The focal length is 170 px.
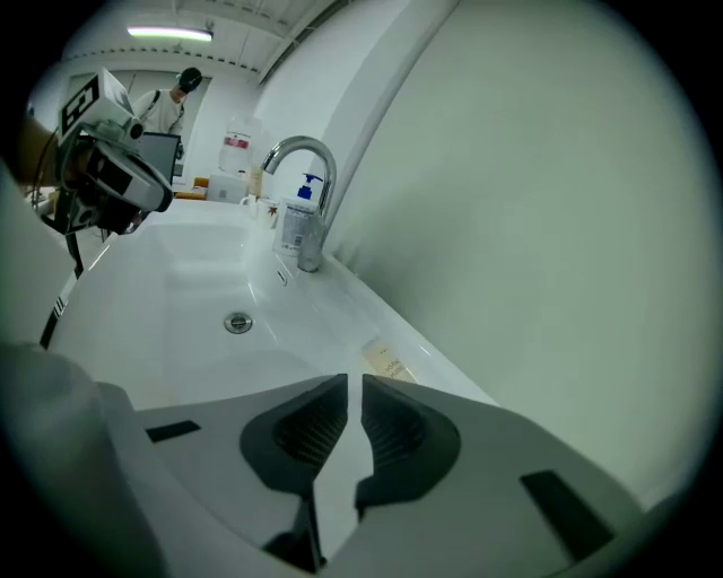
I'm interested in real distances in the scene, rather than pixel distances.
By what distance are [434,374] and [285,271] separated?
36.6 centimetres

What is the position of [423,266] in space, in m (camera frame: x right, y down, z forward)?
(0.156, -0.054, 0.406)

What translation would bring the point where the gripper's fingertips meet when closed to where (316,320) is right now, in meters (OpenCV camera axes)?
(-0.072, 0.004, 0.196)

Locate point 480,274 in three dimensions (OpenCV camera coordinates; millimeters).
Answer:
(257, -30, 318)

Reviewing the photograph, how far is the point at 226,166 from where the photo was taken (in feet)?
2.974

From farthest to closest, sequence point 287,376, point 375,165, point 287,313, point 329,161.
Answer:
1. point 375,165
2. point 287,313
3. point 287,376
4. point 329,161

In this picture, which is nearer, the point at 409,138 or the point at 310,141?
the point at 310,141

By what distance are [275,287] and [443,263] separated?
1.310 ft

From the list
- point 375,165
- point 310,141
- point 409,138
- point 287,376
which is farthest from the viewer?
point 375,165

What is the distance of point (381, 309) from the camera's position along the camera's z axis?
33.3cm

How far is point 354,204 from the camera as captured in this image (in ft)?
1.801

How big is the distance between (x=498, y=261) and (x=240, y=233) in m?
0.715

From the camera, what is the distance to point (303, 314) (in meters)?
0.321

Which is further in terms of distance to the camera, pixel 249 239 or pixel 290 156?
pixel 290 156

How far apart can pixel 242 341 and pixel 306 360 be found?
0.153 meters

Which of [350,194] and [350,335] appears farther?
[350,194]

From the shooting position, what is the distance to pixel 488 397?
0.224m

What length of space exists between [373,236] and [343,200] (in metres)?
0.208

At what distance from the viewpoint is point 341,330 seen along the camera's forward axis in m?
0.298

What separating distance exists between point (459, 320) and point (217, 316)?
56.4cm

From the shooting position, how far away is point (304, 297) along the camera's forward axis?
1.079 feet

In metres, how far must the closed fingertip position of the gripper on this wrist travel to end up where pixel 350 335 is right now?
0.191

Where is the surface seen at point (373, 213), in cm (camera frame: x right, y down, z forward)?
(4.1, -23.0, 49.7)

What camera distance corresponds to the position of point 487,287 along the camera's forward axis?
12.20 inches

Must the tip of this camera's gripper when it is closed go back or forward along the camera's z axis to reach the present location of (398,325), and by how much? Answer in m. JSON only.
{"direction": "forward", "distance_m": 0.205}

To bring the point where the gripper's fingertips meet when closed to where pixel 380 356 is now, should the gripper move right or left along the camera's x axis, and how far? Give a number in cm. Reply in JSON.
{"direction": "right", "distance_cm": 4.1}

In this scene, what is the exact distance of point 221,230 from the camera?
0.439 meters
